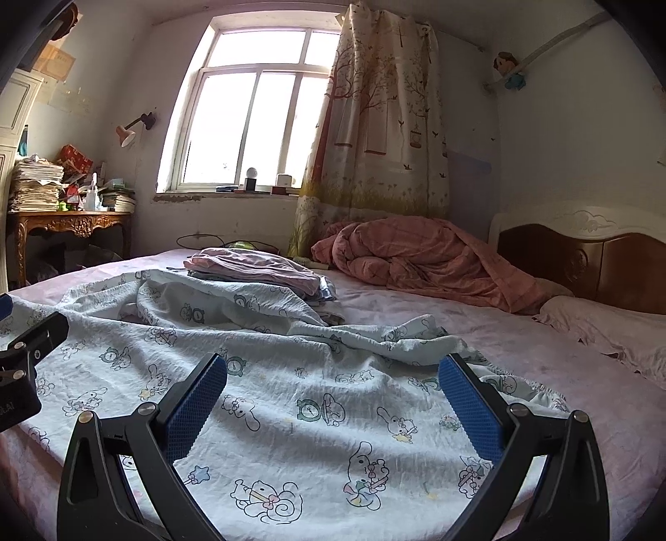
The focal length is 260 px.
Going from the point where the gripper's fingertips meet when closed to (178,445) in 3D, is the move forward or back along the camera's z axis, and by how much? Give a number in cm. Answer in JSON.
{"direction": "back", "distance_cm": 7.3}

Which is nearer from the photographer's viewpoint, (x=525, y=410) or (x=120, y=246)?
(x=525, y=410)

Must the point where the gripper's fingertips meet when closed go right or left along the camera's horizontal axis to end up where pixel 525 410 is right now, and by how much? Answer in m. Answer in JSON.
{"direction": "right", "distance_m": 0.061}

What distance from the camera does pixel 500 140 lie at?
4.460 feet

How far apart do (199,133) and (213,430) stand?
183.3cm

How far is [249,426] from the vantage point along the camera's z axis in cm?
18.6

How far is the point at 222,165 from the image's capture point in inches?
56.03

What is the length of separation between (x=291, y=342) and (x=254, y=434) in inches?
6.10

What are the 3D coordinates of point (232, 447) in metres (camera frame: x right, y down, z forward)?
(-0.080, 0.133, 0.161)

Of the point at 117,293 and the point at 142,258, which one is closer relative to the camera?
the point at 117,293

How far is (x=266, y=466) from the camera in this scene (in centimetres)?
15.0

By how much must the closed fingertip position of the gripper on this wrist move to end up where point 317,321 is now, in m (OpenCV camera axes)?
(-0.027, 0.032, 0.295)

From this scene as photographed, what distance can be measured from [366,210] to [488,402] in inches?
54.31

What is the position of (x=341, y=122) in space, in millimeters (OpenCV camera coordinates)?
(47, -847, 1182)

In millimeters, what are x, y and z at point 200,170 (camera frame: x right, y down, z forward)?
(-880, -728, 1419)

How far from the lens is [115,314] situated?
319 millimetres

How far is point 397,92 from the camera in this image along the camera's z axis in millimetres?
1173

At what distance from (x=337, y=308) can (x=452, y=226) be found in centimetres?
85.8

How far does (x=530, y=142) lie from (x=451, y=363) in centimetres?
180.0

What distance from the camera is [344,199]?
132.2 centimetres

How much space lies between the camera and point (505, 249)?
1311 millimetres

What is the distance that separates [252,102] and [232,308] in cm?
158.2

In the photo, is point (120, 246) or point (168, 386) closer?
point (168, 386)

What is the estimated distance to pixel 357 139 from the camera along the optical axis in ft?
4.14

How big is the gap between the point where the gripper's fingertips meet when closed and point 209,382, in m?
0.07

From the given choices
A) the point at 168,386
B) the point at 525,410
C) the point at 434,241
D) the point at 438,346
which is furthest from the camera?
the point at 434,241

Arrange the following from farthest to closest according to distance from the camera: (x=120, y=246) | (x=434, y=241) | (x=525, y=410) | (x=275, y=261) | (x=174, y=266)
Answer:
1. (x=120, y=246)
2. (x=434, y=241)
3. (x=174, y=266)
4. (x=275, y=261)
5. (x=525, y=410)
